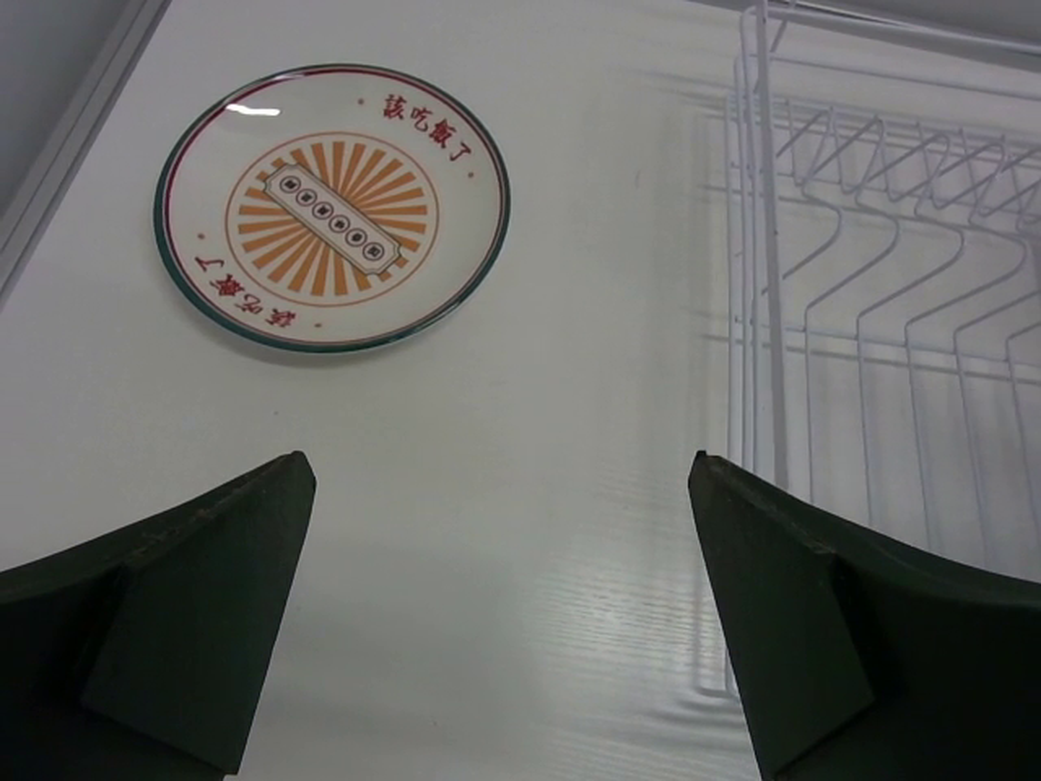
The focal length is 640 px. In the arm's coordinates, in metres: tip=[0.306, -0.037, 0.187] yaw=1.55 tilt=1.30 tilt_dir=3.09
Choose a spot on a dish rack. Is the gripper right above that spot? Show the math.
Dish rack: pixel (884, 218)
Going straight down, the gripper lands at: (472, 581)
Gap right in the image: about 0.271 m
Gap up in the image: about 0.238 m
Image right, in the arm's axes = (cos(yaw), sin(yaw)) = (cos(1.55), sin(1.55)) = (0.021, 1.000)
Image up, in the arm's axes = (-sin(yaw), cos(yaw)) = (-1.000, 0.021)
Move = gap right * image right + gap up * image up = 0.271 * (0.021, 1.000) + 0.238 * (-1.000, 0.021) = (-0.232, 0.276) m
Goal = tip + move = (0.306, -0.037) + (-0.232, 0.276) = (0.074, 0.239) m
Length of the move = sqrt((-0.232)^2 + 0.276^2) = 0.361 m
Lined up (within 0.02 m)? 0.361 >= 0.02, so no
